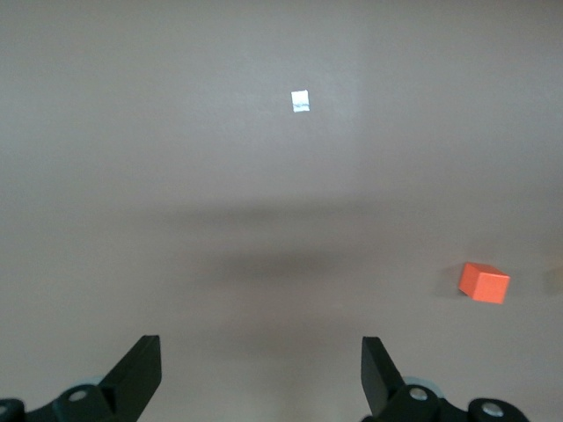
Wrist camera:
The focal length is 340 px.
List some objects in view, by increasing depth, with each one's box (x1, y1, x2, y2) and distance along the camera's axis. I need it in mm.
small white square: [291, 91, 310, 113], 522 mm
orange cube: [458, 262, 510, 304], 536 mm

